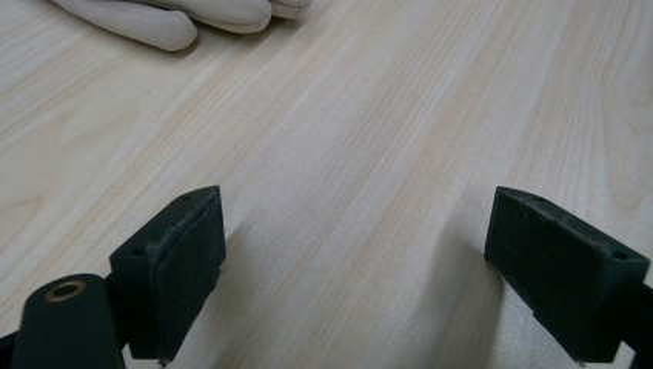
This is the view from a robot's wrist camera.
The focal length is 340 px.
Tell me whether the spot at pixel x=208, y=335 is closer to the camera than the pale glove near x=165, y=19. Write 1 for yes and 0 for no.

1

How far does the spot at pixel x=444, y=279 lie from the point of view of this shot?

4.0 inches

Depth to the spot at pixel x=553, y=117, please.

5.1 inches

